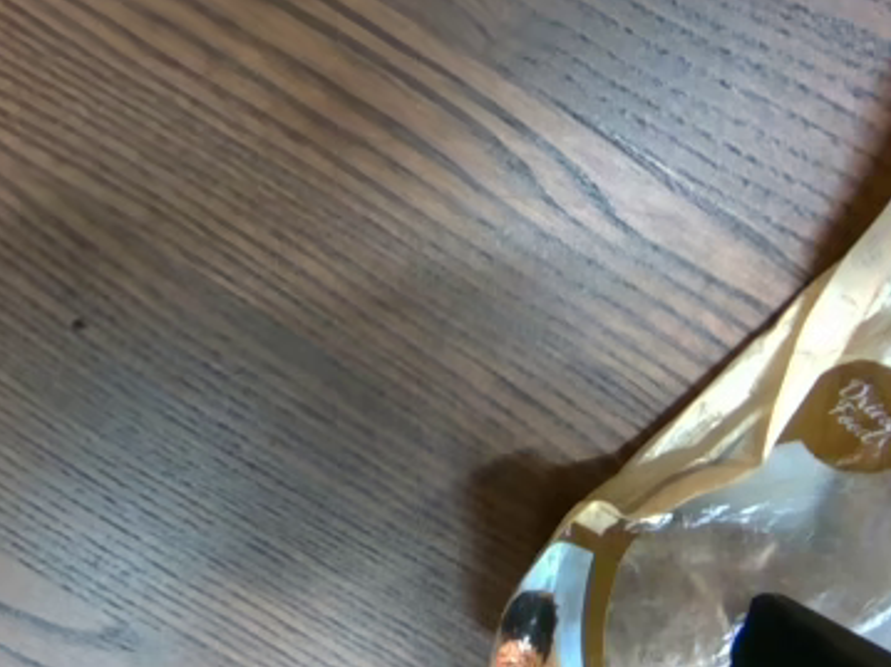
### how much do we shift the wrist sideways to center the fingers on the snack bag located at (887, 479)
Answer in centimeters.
right by 10.9

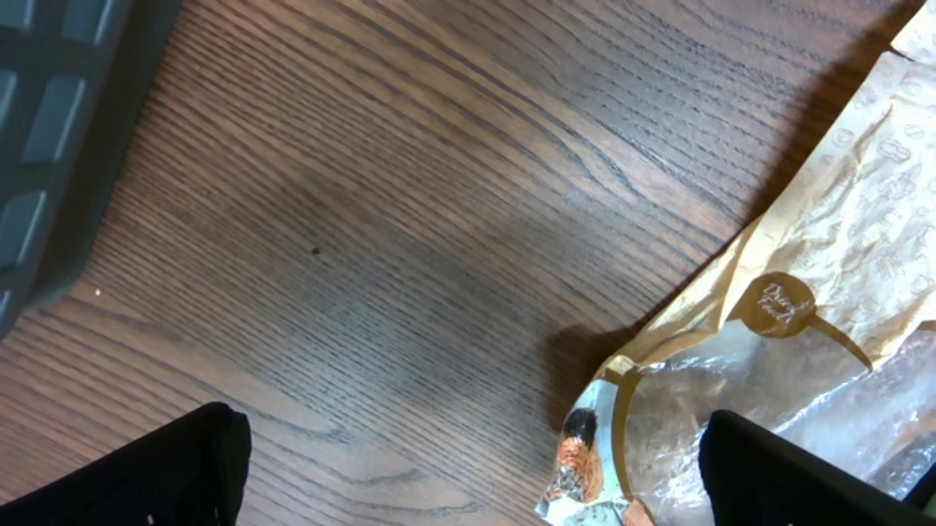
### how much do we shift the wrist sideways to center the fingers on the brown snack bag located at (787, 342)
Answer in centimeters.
right by 10.9

